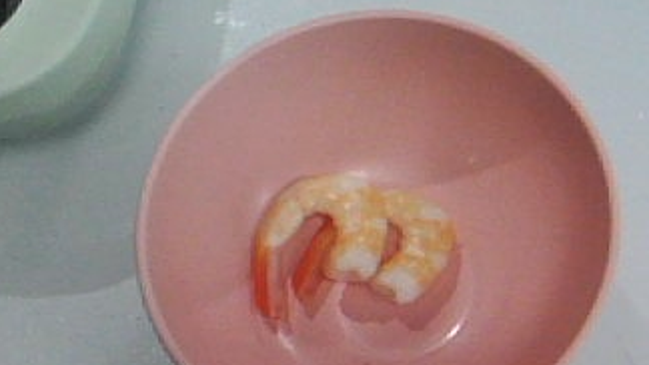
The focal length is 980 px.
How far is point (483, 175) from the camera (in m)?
0.321
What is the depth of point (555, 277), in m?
0.293
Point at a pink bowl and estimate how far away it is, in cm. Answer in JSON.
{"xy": [423, 103], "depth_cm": 31.8}
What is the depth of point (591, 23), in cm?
36.3
